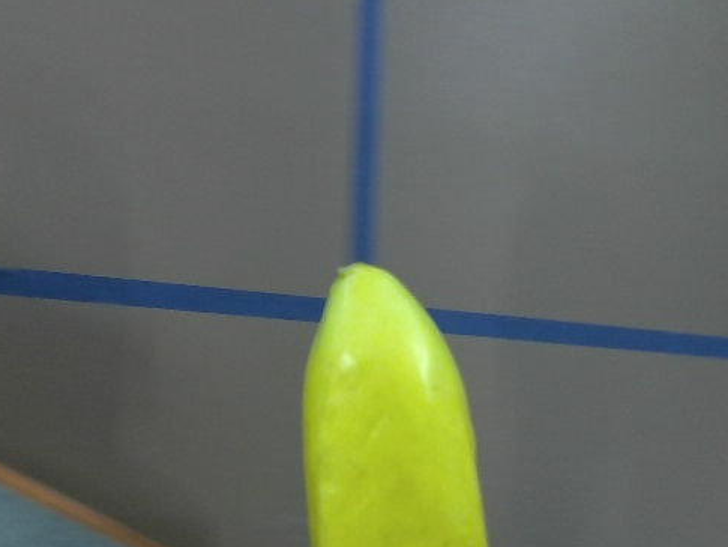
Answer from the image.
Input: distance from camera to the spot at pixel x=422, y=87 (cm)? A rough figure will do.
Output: 31 centimeters
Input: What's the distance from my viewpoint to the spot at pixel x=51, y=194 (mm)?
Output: 261 millimeters
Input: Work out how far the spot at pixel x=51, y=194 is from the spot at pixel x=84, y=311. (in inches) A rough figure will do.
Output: 2 inches
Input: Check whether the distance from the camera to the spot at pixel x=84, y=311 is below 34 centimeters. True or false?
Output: true
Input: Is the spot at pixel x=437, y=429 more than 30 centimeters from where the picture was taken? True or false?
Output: false
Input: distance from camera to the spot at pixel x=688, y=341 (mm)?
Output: 326 millimeters
